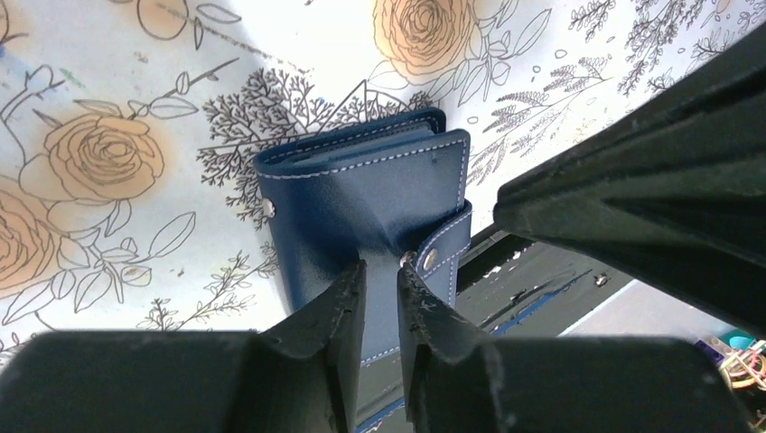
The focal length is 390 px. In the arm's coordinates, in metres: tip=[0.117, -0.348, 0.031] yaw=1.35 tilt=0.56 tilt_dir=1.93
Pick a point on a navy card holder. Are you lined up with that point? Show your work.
Navy card holder: pixel (362, 184)
Spot straight below the gripper: (375, 264)
Gap right in the picture ~ -0.004 m
Gap up in the picture ~ 0.036 m
Picture right, in the arm's axes = (cos(yaw), sin(yaw)) = (cos(1.35), sin(1.35)) = (0.219, 0.976)
Picture up, in the arm's axes = (-sin(yaw), cos(yaw)) = (-0.976, 0.219)
Move = gap right * picture right + gap up * picture up = -0.004 * (0.219, 0.976) + 0.036 * (-0.976, 0.219) = (-0.036, 0.004) m
New position = tip + move = (0.117, -0.348) + (-0.036, 0.004) = (0.081, -0.344) m
Distance to move = sqrt((-0.036)**2 + 0.004**2) = 0.036 m
Lined up (within 0.02 m)? 0.036 >= 0.02, so no
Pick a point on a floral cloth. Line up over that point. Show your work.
Floral cloth: pixel (155, 87)
Spot straight below the gripper: (375, 264)
Gap right in the picture ~ -0.058 m
Gap up in the picture ~ 0.070 m
Picture right, in the arm's axes = (cos(yaw), sin(yaw)) = (cos(1.35), sin(1.35)) = (0.219, 0.976)
Picture up, in the arm's axes = (-sin(yaw), cos(yaw)) = (-0.976, 0.219)
Move = gap right * picture right + gap up * picture up = -0.058 * (0.219, 0.976) + 0.070 * (-0.976, 0.219) = (-0.081, -0.041) m
New position = tip + move = (0.117, -0.348) + (-0.081, -0.041) = (0.036, -0.389) m
Distance to move = sqrt((-0.081)**2 + (-0.041)**2) = 0.091 m
Lined up already (within 0.02 m)? 0.091 >= 0.02, so no
